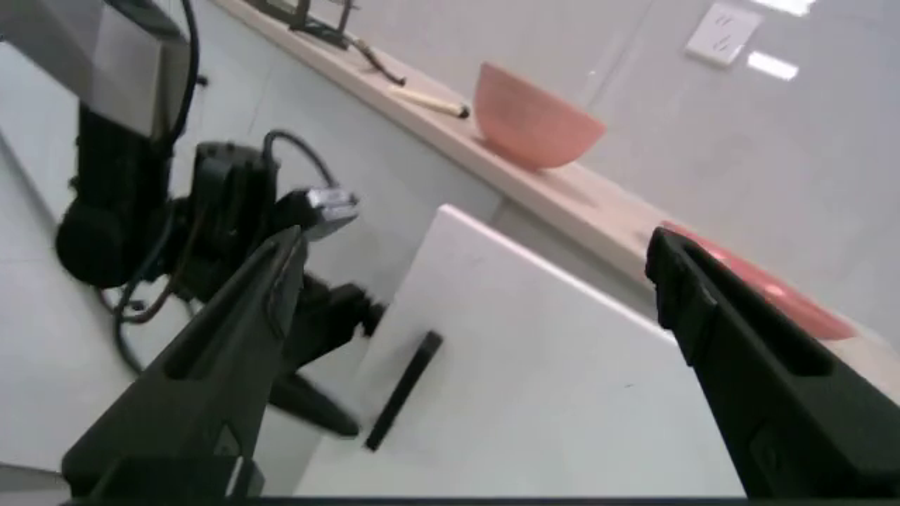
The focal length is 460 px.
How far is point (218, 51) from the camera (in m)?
0.676
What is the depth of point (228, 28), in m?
0.654
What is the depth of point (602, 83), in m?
0.915
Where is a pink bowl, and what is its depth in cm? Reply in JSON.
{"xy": [539, 132], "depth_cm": 42.4}
